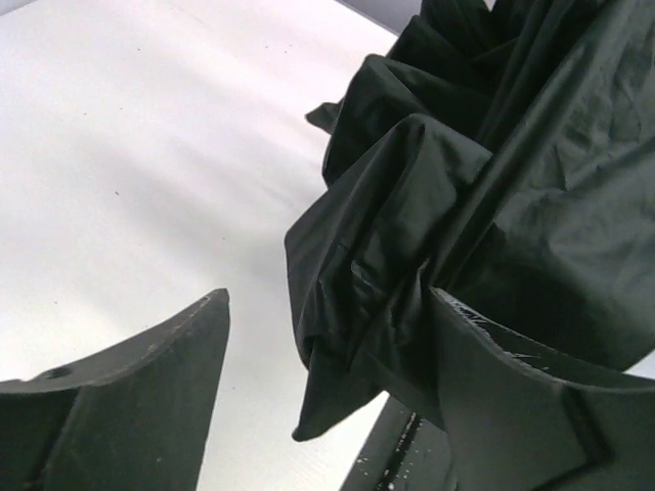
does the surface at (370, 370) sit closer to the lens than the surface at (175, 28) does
Yes.

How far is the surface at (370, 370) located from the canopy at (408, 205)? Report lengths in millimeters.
57 mm.

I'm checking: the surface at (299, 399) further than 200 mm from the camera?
Yes.

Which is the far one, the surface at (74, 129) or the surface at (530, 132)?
The surface at (74, 129).

